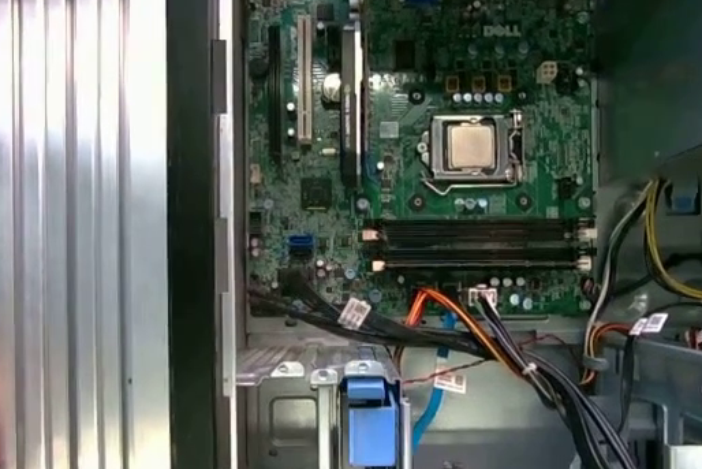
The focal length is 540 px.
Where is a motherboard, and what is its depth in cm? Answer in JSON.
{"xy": [422, 140], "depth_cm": 37.8}
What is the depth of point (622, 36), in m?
0.355
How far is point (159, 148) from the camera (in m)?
0.400
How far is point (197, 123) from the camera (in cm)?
22.5
